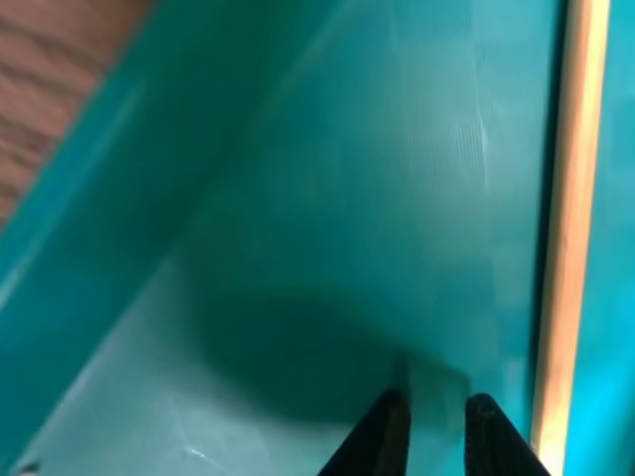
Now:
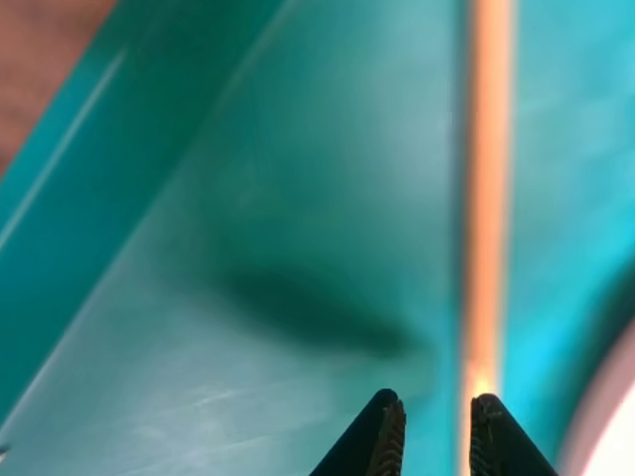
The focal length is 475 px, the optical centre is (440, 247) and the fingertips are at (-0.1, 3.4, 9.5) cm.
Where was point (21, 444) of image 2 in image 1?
[52, 465]
